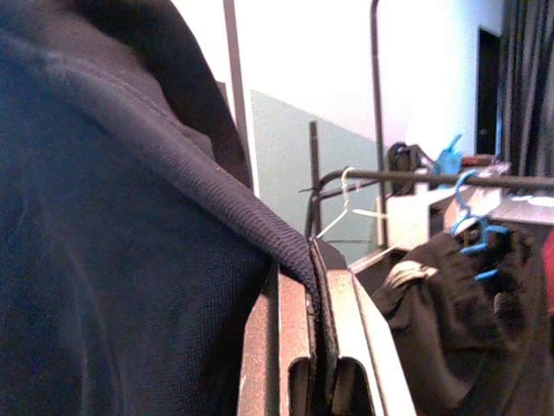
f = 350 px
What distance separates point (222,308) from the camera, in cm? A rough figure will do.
approximately 8 cm
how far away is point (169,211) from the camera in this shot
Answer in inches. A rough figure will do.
approximately 4 in
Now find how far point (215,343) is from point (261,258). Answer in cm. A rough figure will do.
approximately 2 cm
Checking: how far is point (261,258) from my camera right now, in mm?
approximately 85 mm
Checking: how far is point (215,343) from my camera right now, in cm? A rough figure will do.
approximately 8 cm
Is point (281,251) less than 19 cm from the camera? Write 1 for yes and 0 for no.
1
